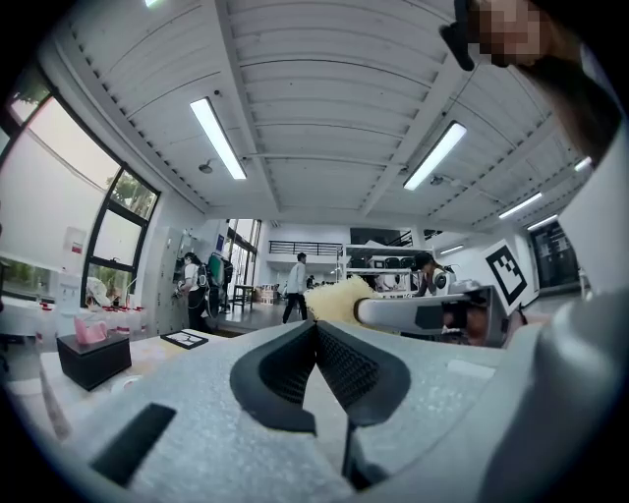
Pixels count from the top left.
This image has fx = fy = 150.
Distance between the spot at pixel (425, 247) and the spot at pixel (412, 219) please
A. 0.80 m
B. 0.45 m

A. 0.80 m

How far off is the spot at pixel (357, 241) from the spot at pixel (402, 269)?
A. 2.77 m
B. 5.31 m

A. 2.77 m

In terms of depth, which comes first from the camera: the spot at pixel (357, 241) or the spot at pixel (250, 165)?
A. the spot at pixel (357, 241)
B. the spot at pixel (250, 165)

B. the spot at pixel (250, 165)

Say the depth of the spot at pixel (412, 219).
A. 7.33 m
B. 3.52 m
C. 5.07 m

B. 3.52 m

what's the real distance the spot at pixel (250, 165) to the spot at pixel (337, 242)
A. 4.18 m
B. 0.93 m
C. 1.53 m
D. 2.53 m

A. 4.18 m

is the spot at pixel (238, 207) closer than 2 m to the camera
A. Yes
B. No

B. No

